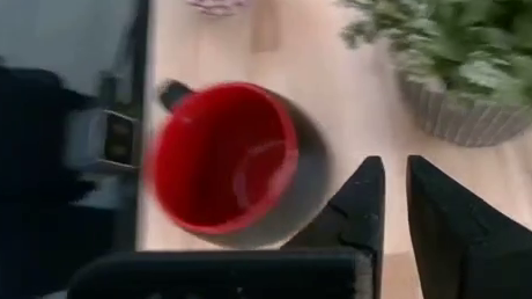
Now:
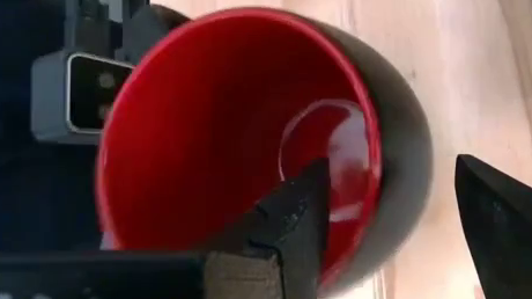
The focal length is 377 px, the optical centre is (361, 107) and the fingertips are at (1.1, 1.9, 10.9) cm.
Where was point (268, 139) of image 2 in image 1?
[232, 166]
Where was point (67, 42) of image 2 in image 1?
[99, 103]
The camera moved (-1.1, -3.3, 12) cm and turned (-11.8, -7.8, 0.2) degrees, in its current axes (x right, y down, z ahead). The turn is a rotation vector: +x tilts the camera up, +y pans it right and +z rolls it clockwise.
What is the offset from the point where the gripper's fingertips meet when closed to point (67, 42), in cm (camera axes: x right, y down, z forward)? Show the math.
Same point in image 1: (99, 103)
Lens distortion: small
Corrected for the turn = (99, 103) rotated by (11.8, 7.8, -0.2) degrees = (164, 28)
Shift in x = 164 - 67 = 97 px
Pixels from centre = 164 - 361 = -197 px
Depth = (focal length · move right - pixels from centre · move ahead) / shift = (377 · (-1.1) - (-197) · 12) / 97 = (-414.7 - (-2364)) / 97 = 1949.3 / 97 = 20.1 cm
Right of the camera ≈ -15.9 cm
Down from the camera ≈ -3.5 cm
Offset = (right, down, depth) - fingertips = (-15.9, -3.5, 20.1) - (1.1, 1.9, 10.9) = (-17.0, -5.4, 9.2) cm
If I closed now, would that point be between the fingertips? no
